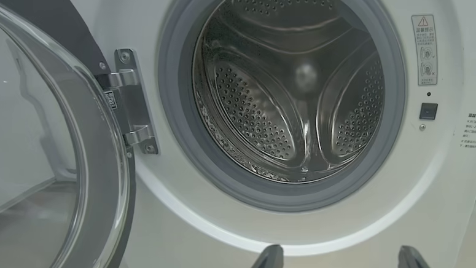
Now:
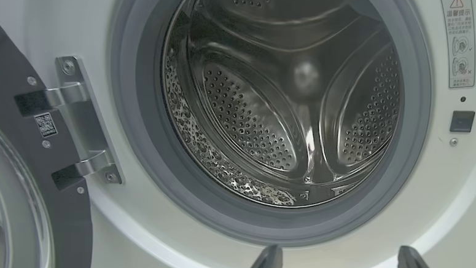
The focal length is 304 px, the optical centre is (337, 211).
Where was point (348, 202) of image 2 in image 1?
[338, 178]
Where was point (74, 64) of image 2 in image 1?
[129, 55]
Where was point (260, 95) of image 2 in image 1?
[265, 91]
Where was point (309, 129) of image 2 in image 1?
[307, 122]
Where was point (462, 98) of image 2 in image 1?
[428, 93]
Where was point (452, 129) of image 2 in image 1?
[421, 117]
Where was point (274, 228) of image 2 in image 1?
[278, 195]
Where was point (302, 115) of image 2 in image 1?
[301, 109]
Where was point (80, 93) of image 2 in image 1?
[132, 78]
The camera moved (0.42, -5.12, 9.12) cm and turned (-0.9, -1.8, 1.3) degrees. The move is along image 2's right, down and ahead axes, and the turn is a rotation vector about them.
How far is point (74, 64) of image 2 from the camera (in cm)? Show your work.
Same point in image 1: (129, 55)
Lens distortion: too large to triangulate
Depth ≈ 28.2 cm
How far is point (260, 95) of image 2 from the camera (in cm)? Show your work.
Same point in image 1: (265, 91)
Lens distortion: small
Corrected for the turn = (265, 91) rotated by (0.9, 1.8, -1.3) degrees = (272, 88)
Parallax in x = 272 - 260 = 12 px
Pixels from centre = 272 - 337 = -65 px
Depth = (focal length · move right - pixels from centre · move ahead) / parallax = (304 · 0.42 - (-65) · 9.12) / 12 = (127.68 - (-592.8)) / 12 = 720.48 / 12 = 60.0 cm
